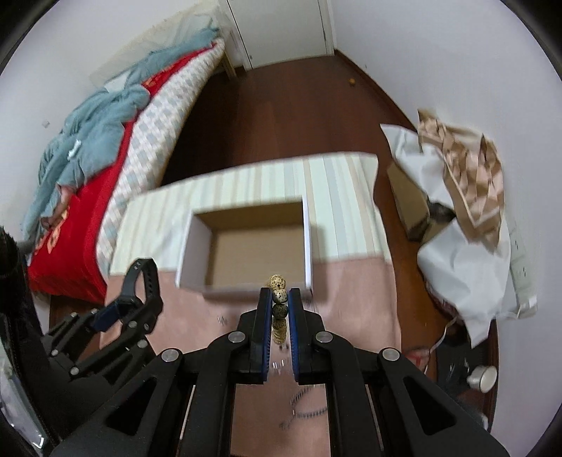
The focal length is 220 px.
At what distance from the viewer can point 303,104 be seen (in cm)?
122.0

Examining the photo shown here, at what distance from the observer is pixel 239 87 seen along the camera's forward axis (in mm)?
1546

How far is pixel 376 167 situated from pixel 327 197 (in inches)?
6.30

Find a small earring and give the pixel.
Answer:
(221, 319)

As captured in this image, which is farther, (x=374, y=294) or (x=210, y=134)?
(x=210, y=134)

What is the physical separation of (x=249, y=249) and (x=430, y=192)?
0.615 metres

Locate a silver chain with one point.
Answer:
[306,414]

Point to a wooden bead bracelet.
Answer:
(278, 297)

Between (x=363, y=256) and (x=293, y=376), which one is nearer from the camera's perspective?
(x=293, y=376)

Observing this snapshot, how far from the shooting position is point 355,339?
10.32 inches

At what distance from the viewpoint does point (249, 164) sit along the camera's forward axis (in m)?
1.061

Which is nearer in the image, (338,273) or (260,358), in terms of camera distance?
(260,358)

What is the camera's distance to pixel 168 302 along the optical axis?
0.343 meters

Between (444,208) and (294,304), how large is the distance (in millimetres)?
710

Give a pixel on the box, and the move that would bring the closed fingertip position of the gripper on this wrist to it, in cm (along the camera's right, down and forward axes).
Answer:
(187, 246), offset (-13.8, -2.6, 17.5)

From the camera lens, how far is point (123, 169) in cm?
52.9

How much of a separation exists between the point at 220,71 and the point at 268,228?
2.260 meters

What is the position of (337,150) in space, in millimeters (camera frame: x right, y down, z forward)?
(288, -437, 987)

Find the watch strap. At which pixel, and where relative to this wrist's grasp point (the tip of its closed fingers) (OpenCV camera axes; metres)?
(144,277), offset (-0.131, 0.000, 0.048)

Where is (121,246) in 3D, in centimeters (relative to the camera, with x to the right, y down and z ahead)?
(-38.4, 1.8, 42.7)

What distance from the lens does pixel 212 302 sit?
327 millimetres

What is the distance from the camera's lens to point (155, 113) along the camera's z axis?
65.3 cm
